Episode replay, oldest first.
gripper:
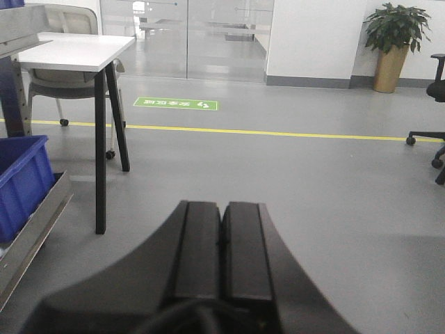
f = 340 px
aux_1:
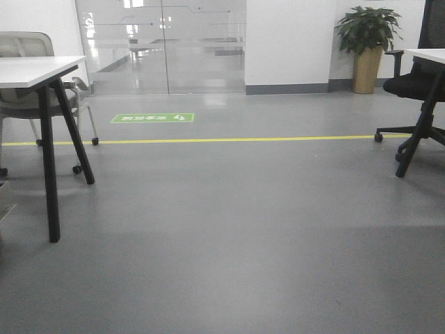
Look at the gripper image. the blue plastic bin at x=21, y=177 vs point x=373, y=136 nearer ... blue plastic bin at x=21, y=177
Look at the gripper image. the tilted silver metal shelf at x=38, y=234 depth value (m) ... 0.98
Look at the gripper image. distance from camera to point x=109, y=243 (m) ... 1.43
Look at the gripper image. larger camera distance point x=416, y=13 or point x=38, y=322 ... point x=416, y=13
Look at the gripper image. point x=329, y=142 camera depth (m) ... 2.51
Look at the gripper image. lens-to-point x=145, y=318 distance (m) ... 0.06
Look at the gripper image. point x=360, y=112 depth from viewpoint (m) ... 3.23
